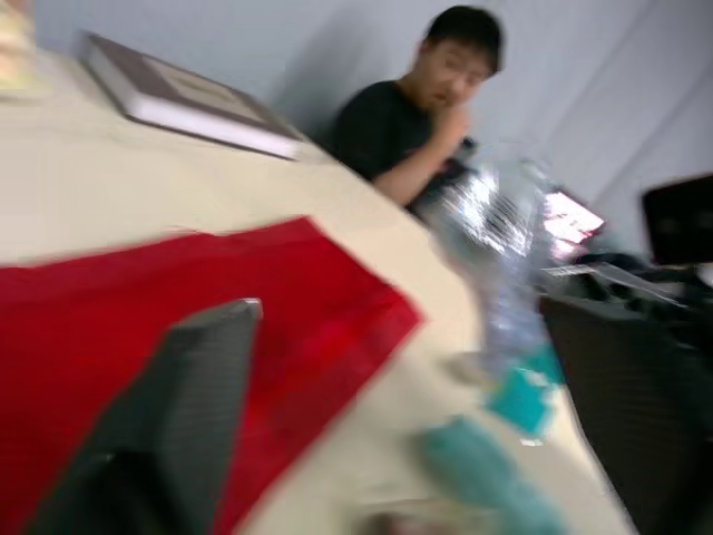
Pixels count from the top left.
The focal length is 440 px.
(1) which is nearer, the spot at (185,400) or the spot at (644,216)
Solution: the spot at (185,400)
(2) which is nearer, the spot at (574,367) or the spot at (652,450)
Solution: the spot at (652,450)
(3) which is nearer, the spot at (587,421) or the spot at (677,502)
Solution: the spot at (677,502)
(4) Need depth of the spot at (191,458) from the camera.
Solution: 0.066 m
